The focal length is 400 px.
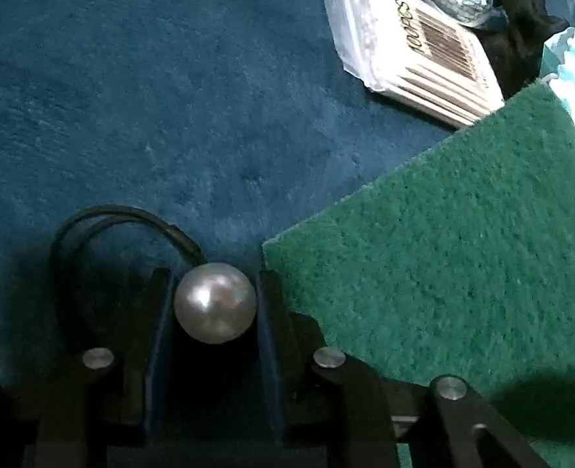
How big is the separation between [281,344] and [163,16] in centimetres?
13.1

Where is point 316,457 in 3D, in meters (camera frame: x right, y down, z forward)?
(0.013, 0.076, 0.122)

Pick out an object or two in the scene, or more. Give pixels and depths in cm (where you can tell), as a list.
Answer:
- cotton swab bag (418,46): 14.9 cm
- black scrunchie (510,7): 17.3 cm
- pearl hair tie (216,311)
- blue blanket (157,59): 13.3 cm

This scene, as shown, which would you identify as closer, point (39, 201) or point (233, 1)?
point (39, 201)

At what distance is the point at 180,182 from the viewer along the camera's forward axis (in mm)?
126

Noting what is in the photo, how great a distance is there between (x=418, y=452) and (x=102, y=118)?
0.133 meters

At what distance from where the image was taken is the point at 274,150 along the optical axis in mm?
141

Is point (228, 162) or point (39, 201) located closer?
point (39, 201)

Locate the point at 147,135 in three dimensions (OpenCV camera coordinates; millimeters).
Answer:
(-46, -32, 125)

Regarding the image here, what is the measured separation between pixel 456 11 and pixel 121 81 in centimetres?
17.1

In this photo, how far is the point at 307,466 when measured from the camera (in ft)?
0.393

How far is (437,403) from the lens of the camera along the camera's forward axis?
2.89 inches

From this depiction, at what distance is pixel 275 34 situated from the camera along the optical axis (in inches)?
6.11

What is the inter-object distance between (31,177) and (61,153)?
0.013 meters

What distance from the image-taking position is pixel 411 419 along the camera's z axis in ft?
0.252

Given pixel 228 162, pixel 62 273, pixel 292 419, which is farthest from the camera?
pixel 228 162

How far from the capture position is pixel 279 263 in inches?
4.92

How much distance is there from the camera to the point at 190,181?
0.127 metres
